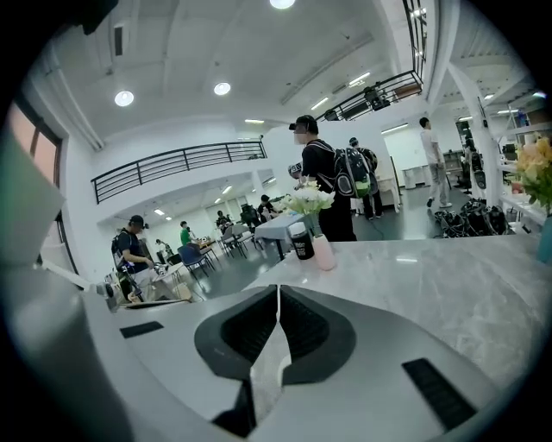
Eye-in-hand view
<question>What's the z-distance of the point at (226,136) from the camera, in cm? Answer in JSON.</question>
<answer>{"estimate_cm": 422.8}</answer>
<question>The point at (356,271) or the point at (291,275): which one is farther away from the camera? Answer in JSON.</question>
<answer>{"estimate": "point at (291,275)"}</answer>
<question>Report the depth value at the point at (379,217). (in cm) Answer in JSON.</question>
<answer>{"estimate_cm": 233.7}</answer>
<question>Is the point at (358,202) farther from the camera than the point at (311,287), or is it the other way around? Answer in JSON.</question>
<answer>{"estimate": "point at (358,202)"}</answer>
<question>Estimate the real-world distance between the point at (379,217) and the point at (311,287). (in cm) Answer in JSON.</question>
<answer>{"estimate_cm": 280.8}</answer>
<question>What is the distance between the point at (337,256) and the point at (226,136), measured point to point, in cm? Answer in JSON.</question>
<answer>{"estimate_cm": 555.3}</answer>
